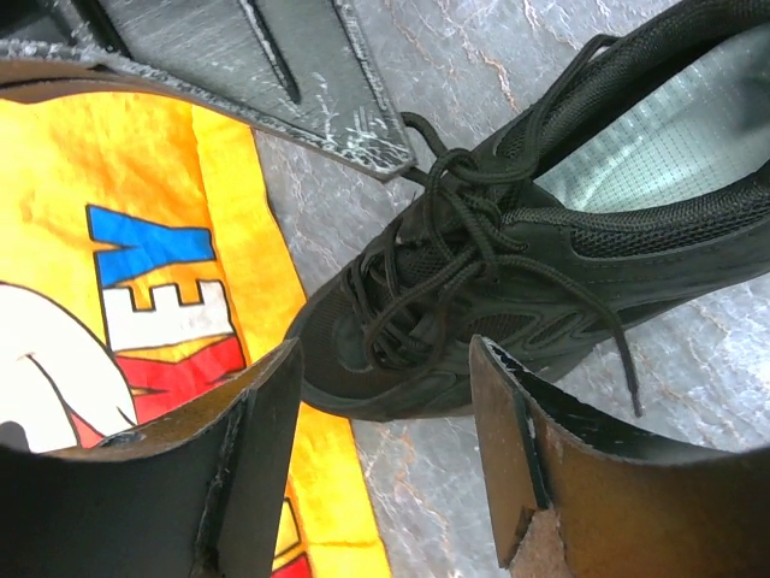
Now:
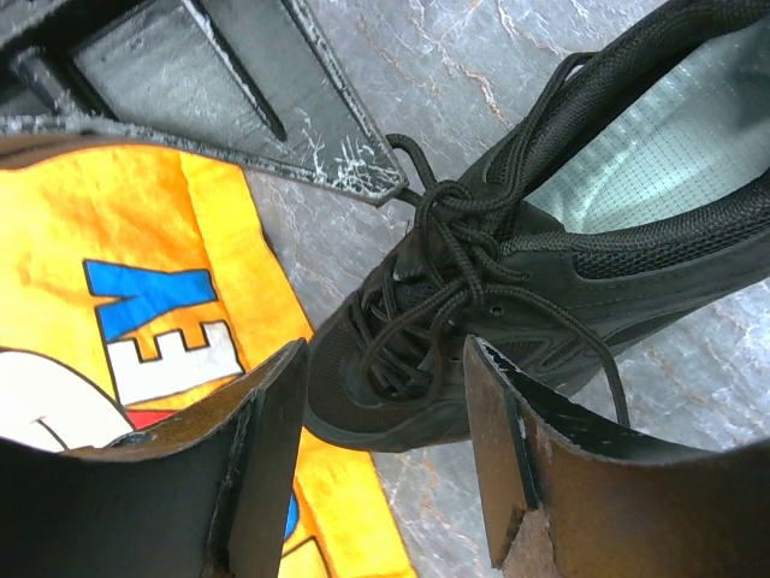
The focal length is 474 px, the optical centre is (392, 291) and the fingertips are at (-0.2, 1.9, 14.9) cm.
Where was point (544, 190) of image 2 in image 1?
[549, 177]
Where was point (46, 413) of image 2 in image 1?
[36, 349]
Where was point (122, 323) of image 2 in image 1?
[119, 271]
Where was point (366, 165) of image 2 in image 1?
[377, 139]
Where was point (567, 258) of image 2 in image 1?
[565, 233]
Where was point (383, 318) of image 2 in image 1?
[381, 282]
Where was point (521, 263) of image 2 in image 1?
[521, 233]
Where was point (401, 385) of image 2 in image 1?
[391, 351]
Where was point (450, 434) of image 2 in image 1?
[432, 406]
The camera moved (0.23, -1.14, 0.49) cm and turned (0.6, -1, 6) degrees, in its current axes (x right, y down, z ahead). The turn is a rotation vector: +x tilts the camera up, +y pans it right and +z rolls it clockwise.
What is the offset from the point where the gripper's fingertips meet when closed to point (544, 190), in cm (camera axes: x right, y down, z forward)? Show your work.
Same point in image 1: (549, 177)
Lens distortion: small
With the camera's turn undone = (549, 177) rotated by (-0.6, 1, -6) degrees = (545, 165)
Shift in y = 165 - 190 = -25 px
Pixels from centre = 165 - 291 = -126 px
Depth = (focal length × move down - pixels from centre × move ahead) / shift = (474 × (-1.14) - (-126) × 0.49) / (-25) = (-540.36 - (-61.74)) / (-25) = -478.62 / (-25) = 19.1 cm
Right of the camera = (x - centre x) × depth / focal length = (544 - 392) × 19.1 / 474 = 6.1 cm
Down from the camera = (y - centre y) × depth / focal length = (190 - 291) × 19.1 / 474 = -4.1 cm
From the fingertips = (right, down, depth) - fingertips = (6.1, -4.1, 19.1) - (-0.2, 1.9, 14.9) = (6.3, -6.0, 4.2) cm
Between the fingers? no
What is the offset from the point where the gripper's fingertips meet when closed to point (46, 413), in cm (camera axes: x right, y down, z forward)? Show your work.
Same point in image 1: (36, 349)
Lens distortion: small
With the camera's turn undone = (36, 349) rotated by (-0.6, 1, -6) degrees = (56, 389)
Shift in y = 389 - 413 = -24 px
Pixels from centre = 389 - 291 = 98 px
Depth = (focal length × move down - pixels from centre × move ahead) / shift = (474 × (-1.14) - 98 × 0.49) / (-24) = (-540.36 - 48.02) / (-24) = -588.38 / (-24) = 24.5 cm
Right of the camera ≈ -18.2 cm
Down from the camera ≈ 6.4 cm
From the fingertips = (right, down, depth) - fingertips = (-18.2, 6.4, 24.5) - (-0.2, 1.9, 14.9) = (-18.0, 4.5, 9.6) cm
Between the fingers? no
